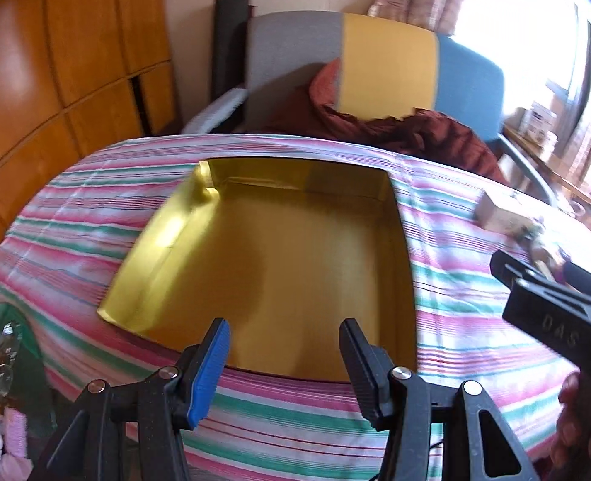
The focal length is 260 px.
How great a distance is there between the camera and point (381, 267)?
0.28 metres

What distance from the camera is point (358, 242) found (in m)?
0.31

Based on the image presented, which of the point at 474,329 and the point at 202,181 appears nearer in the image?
the point at 474,329

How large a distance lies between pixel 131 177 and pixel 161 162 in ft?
0.24

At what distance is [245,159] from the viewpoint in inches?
14.05

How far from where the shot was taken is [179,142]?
52.3 centimetres

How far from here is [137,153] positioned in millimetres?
503

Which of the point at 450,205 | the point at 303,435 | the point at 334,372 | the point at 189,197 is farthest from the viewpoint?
the point at 450,205

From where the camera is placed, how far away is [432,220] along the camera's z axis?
1.143 ft

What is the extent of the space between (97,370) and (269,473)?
20.0 centimetres

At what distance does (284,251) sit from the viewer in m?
0.30

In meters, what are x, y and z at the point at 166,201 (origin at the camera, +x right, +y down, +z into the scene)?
(-0.159, -0.050, 0.285)

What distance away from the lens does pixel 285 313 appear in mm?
244

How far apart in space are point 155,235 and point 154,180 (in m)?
0.21

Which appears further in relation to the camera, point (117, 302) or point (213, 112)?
point (213, 112)

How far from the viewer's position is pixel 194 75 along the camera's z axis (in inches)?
42.61

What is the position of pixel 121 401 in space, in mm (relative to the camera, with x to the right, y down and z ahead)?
(-56, 51, 55)

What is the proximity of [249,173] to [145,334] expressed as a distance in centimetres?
26.4

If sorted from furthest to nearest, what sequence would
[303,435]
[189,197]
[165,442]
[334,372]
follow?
[189,197] → [334,372] → [303,435] → [165,442]

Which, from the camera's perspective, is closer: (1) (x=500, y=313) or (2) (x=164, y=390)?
(2) (x=164, y=390)

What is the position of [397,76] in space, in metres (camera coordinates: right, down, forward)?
(0.399, -0.638, 0.780)

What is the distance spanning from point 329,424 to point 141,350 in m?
0.19

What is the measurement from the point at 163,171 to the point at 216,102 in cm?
48.8
